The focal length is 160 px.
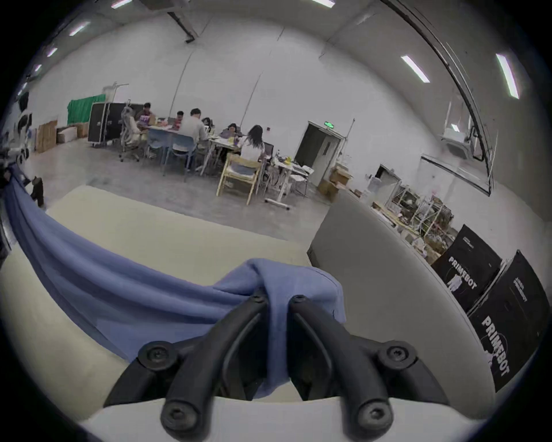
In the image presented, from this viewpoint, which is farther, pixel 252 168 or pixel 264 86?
pixel 264 86

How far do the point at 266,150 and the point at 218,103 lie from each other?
115.03 inches

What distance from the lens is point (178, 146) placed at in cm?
222.1

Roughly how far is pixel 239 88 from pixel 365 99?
4.499m

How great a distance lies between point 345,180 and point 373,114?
3068 millimetres

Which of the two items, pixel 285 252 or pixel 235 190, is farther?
pixel 235 190

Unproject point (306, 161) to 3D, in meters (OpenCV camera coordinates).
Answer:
(1.224, -2.413, 6.253)

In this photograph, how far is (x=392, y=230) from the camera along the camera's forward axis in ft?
1.866

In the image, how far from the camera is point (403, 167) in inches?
237.11

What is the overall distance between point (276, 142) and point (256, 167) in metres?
3.221

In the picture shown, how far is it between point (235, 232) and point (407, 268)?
37.57 inches

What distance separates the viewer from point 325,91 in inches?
166.45

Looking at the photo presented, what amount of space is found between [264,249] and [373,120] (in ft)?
22.337

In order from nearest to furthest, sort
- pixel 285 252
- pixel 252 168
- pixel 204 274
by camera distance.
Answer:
pixel 204 274 < pixel 285 252 < pixel 252 168

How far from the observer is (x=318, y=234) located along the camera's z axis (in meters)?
1.089

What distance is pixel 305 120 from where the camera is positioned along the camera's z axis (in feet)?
15.577

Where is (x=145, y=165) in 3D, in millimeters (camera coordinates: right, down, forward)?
(-2623, -1112, 2469)

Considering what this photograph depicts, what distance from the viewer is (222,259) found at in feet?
2.644

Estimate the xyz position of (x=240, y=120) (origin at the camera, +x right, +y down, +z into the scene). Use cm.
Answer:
(-113.0, -320.6, 451.0)

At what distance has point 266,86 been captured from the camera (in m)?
4.014

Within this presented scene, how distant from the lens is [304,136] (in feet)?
17.873

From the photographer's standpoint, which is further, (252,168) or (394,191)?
(394,191)

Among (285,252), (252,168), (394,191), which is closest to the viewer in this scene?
(285,252)
